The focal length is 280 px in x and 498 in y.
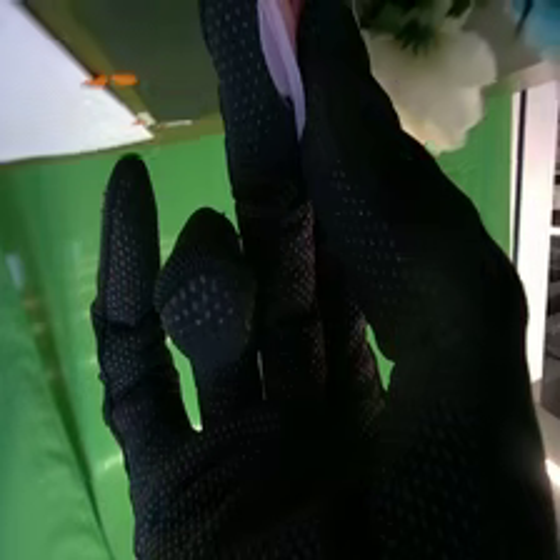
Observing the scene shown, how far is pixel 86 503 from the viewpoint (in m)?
0.73

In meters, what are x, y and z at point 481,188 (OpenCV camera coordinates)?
(0.648, -0.163, 0.914)

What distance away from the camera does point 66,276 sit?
673 mm

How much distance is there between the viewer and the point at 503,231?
0.96 m

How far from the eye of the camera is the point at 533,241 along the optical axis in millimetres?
1014

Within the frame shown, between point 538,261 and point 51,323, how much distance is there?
154.6 cm

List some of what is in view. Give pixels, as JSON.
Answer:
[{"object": "black fabric glove", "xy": [208, 301]}]

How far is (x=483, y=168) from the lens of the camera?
916mm

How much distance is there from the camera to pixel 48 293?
66.4 cm

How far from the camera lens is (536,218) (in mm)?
1003

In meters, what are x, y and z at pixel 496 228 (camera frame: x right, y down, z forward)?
(0.725, -0.093, 0.951)

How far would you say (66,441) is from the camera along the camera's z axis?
0.70m
